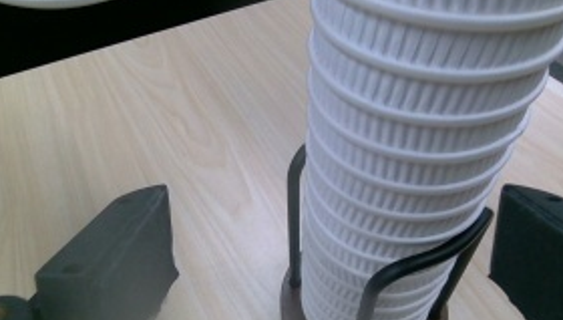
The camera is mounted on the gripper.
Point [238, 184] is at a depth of 36 centimeters.
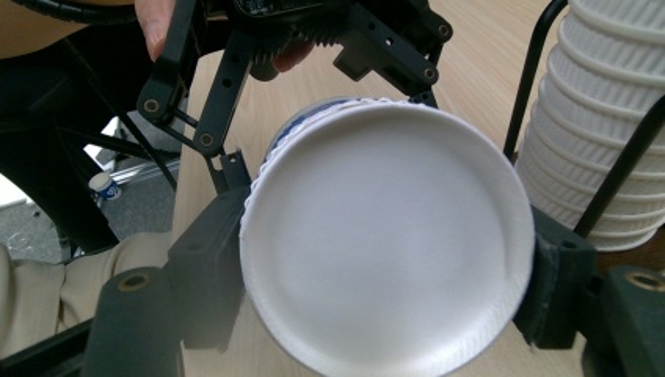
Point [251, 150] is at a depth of 33 centimeters.
